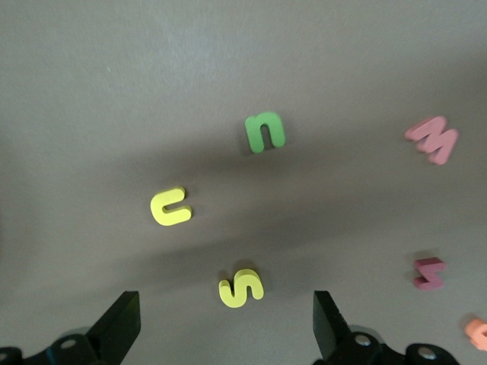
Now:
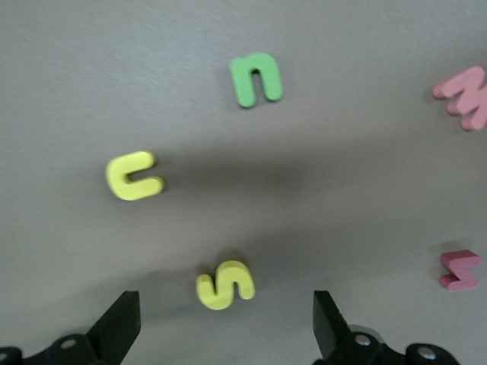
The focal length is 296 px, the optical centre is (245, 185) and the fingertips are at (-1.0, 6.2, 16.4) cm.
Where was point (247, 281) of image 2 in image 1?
[258, 285]
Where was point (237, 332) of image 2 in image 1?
[250, 325]
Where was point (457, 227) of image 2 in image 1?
[427, 239]
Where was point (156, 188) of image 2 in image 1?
[187, 216]
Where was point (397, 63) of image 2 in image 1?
[376, 114]
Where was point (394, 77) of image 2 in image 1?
[374, 125]
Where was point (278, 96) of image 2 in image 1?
[281, 144]
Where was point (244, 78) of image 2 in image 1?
[255, 132]
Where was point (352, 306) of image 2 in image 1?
[342, 304]
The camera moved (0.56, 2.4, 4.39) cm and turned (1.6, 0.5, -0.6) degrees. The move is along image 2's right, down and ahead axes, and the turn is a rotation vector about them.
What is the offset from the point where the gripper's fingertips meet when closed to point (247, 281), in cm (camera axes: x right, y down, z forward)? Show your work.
Match in image 1: (258, 285)
Lens distortion: small
Without the rotation = (258, 285) rotated by (-1.6, -0.5, 0.6) degrees = (254, 294)
Disparity in y = 294 - 281 = 13 px
Pixels from centre = 294 - 185 = 109 px
Depth = (focal length × move down - pixels from centre × move ahead) / disparity = (296 × 2.4 - 109 × 4.39) / 13 = (710.4 - 478.51) / 13 = 231.89 / 13 = 17.8 cm
Right of the camera = (x - centre x) × depth / focal length = (247 - 245) × 17.8 / 296 = 0.1 cm
Down from the camera = (y - centre y) × depth / focal length = (281 - 185) × 17.8 / 296 = 5.8 cm
Offset = (right, down, depth) - fingertips = (0.1, 5.8, 17.8) - (-1.0, 6.2, 16.4) = (1.1, -0.4, 1.4) cm
Between the fingers? maybe
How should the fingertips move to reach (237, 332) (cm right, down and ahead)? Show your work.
Match in image 1: (250, 325)
Lens distortion: small
Without the rotation = (250, 325) rotated by (-1.6, -0.5, 0.6) degrees = (246, 335)
Disparity in x = 246 - 237 = 9 px, too small to triangulate
Estimated depth ≈ 18.4 cm
Right of the camera = (x - centre x) × depth / focal length = (237 - 245) × 18.4 / 296 = -0.5 cm
Down from the camera = (y - centre y) × depth / focal length = (332 - 185) × 18.4 / 296 = 9.1 cm
Offset = (right, down, depth) - fingertips = (-0.5, 9.1, 18.4) - (-1.0, 6.2, 16.4) = (0.5, 2.9, 2.0) cm
Between the fingers? no
